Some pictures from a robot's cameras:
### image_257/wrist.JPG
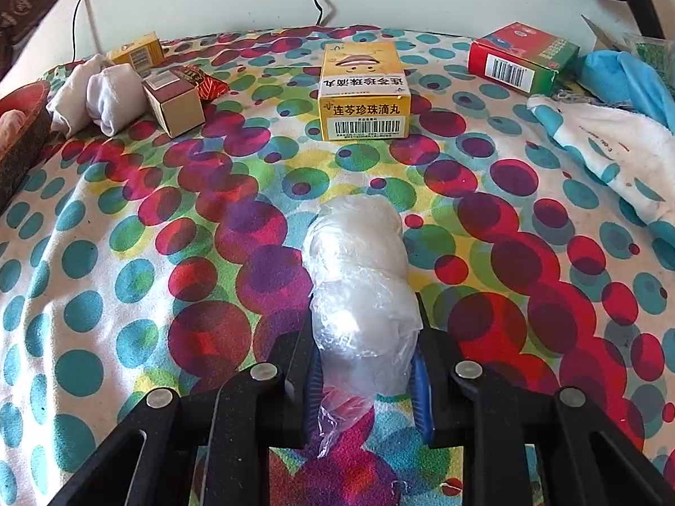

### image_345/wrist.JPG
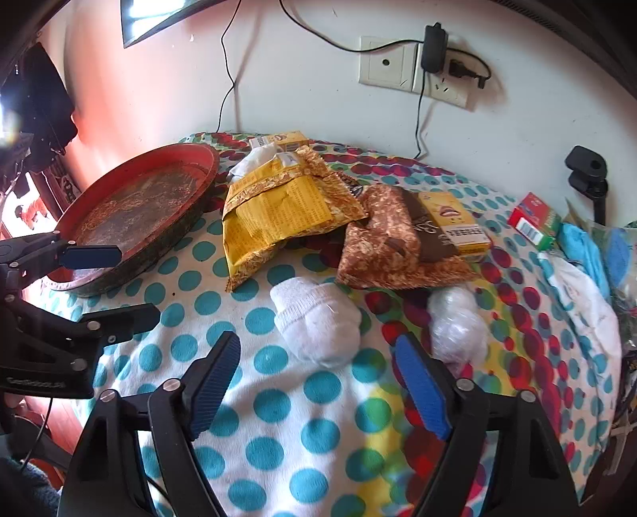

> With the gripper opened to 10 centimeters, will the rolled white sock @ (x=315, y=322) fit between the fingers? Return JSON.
{"estimate": true}
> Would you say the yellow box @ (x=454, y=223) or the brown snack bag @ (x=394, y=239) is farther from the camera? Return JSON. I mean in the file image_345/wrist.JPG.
{"estimate": "yellow box"}
